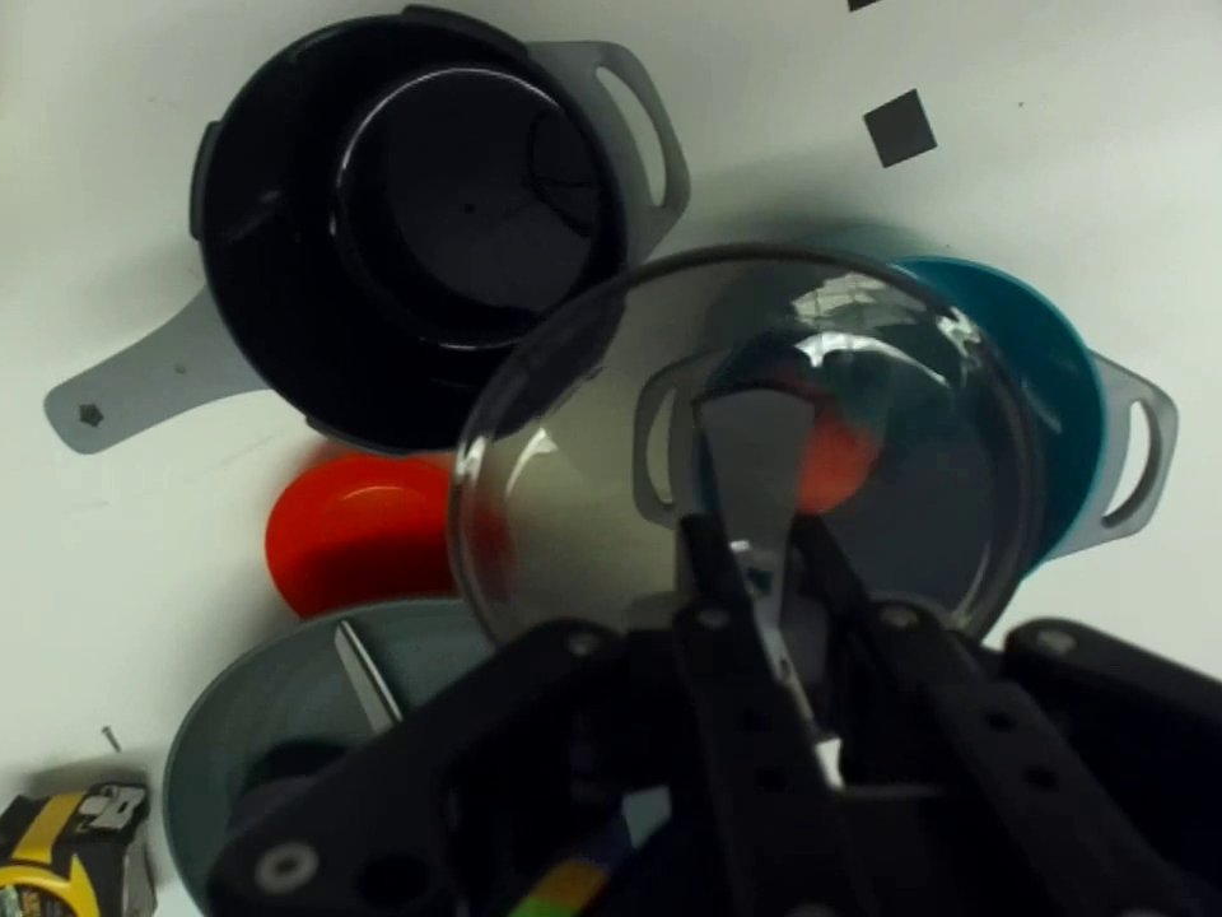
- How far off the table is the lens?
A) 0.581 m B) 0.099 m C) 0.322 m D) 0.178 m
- C
